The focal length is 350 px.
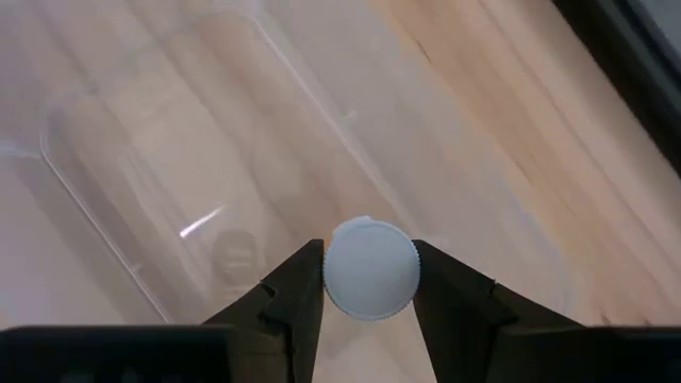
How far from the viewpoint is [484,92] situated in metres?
0.184

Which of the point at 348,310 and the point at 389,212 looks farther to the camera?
the point at 389,212

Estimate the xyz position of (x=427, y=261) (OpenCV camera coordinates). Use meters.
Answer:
(0.023, 0.018, 0.090)

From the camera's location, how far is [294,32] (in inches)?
6.96

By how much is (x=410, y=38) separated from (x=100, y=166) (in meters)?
0.168

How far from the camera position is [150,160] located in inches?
6.58

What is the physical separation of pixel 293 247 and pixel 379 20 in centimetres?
12.6

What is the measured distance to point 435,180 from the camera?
7.01 inches

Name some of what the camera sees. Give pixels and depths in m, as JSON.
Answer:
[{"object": "small medicine bottle", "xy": [370, 269], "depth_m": 0.098}]

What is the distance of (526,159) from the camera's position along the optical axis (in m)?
0.183

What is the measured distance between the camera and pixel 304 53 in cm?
17.7

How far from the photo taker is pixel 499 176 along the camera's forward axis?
18.1cm

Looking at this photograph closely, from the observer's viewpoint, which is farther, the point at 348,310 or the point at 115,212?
the point at 115,212

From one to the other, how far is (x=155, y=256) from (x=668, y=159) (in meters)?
0.275

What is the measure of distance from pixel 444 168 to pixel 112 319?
179mm

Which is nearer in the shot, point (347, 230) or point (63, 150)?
point (347, 230)

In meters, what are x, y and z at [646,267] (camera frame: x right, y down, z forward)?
(0.167, 0.040, 0.185)

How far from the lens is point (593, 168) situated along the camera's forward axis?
18.6 centimetres
